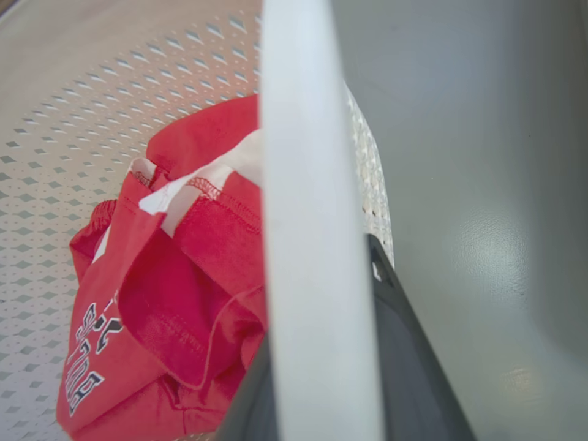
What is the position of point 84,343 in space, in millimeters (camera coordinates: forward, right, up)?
(167, -108, -64)

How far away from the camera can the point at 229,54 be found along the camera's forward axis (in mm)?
153

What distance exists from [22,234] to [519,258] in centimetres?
32.9

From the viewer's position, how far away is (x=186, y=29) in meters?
0.139

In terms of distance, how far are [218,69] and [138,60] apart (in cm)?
4.0

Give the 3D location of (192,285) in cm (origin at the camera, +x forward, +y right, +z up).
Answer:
(13.7, -4.3, -2.8)

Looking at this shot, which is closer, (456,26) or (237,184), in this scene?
(237,184)

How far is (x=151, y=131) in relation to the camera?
226mm

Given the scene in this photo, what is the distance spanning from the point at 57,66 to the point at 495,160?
0.242 metres

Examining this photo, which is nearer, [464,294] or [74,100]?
[464,294]

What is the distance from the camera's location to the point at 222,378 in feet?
0.408

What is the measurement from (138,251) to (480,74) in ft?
0.661

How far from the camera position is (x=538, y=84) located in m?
0.149

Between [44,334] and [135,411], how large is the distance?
15.0 cm

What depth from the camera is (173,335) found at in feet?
0.425

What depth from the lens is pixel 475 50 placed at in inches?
6.54

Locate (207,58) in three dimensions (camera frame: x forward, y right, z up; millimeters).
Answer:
(157, -43, 82)

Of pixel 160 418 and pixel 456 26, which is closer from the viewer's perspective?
pixel 160 418

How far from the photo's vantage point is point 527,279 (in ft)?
0.465

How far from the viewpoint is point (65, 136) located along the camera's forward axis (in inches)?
8.83

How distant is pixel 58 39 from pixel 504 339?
26.7cm
